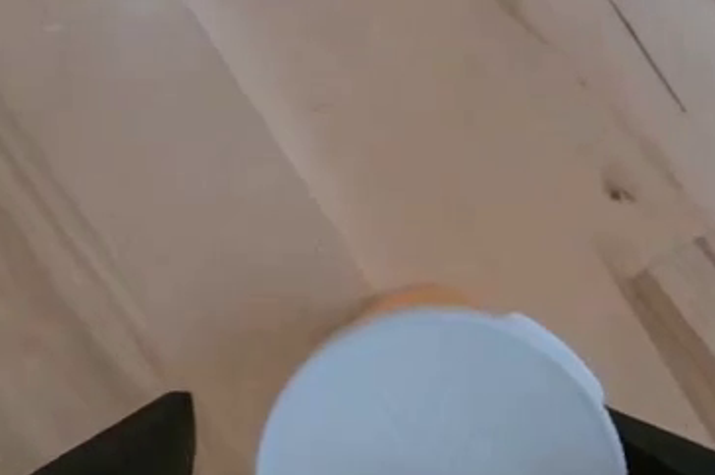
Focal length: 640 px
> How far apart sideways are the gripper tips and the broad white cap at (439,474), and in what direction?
0.004 meters to the right, more or less.
